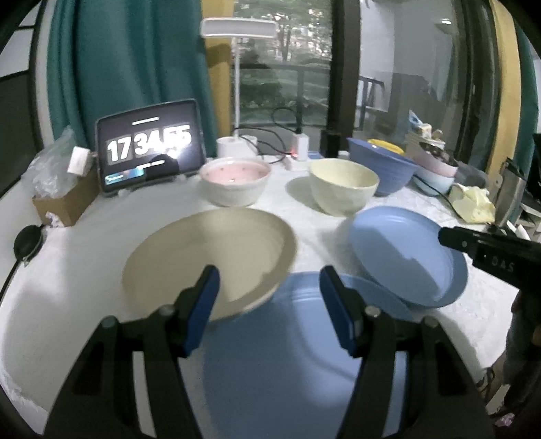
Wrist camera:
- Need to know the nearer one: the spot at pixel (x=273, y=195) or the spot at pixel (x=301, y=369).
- the spot at pixel (x=301, y=369)
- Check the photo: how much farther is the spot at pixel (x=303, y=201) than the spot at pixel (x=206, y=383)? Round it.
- around 10in
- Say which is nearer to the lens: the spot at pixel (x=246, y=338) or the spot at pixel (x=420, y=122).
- the spot at pixel (x=246, y=338)
